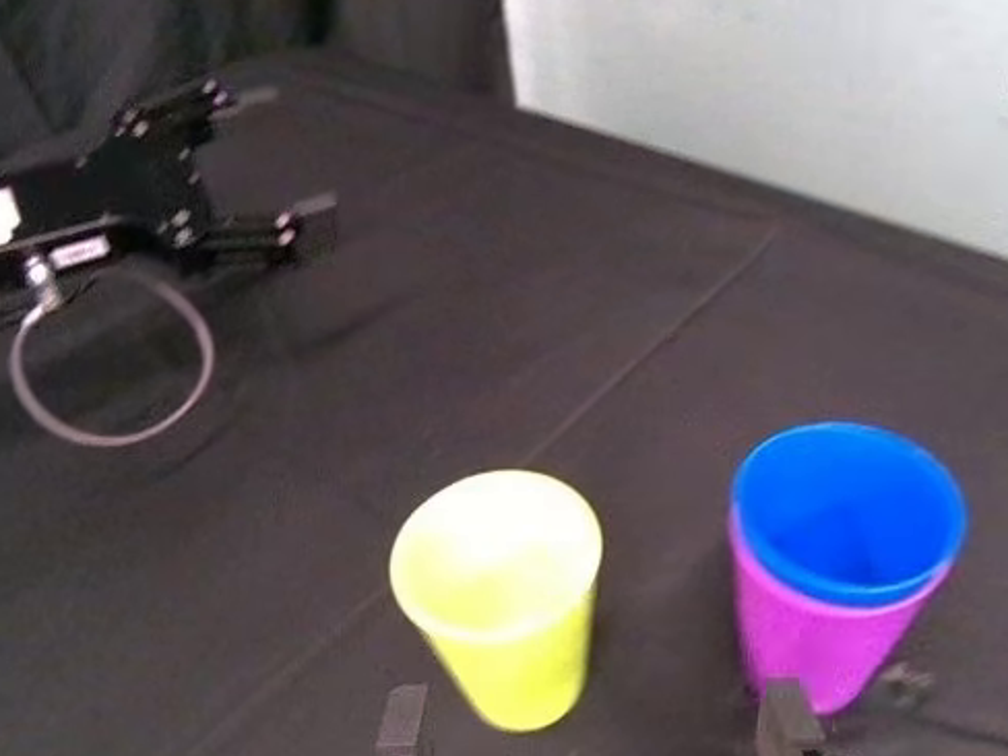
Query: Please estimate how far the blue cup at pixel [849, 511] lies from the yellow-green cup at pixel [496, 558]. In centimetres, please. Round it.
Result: Approx. 12 centimetres
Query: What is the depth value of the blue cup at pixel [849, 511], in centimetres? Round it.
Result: Approx. 28 centimetres
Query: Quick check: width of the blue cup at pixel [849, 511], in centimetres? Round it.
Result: Approx. 7 centimetres
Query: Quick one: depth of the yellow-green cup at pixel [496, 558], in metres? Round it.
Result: Approx. 0.29 metres
